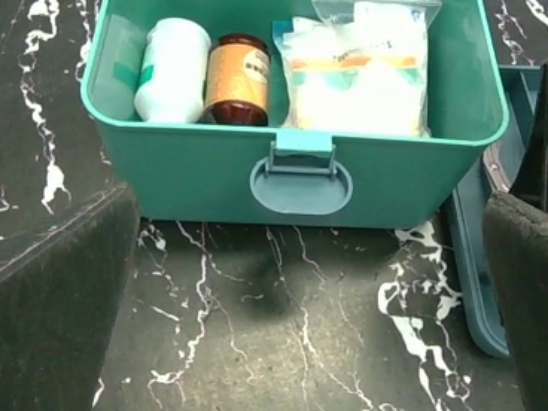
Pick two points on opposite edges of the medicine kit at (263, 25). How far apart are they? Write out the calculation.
Real size ≈ 21.5 cm
Edges: (99, 18), (489, 37)
Size in the image = √((489 - 99)² + (37 - 18)²) = 390 px
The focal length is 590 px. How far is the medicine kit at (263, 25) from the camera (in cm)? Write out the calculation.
Depth = focal length × real size / size in the image = 590 × 21.5 / 390 = 32.5 cm
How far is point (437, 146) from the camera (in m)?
0.29
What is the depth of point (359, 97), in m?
0.35
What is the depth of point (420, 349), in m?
0.36
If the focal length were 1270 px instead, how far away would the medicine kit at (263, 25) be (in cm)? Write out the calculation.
Depth = focal length × real size / size in the image = 1270 × 21.5 / 390 = 70.0 cm
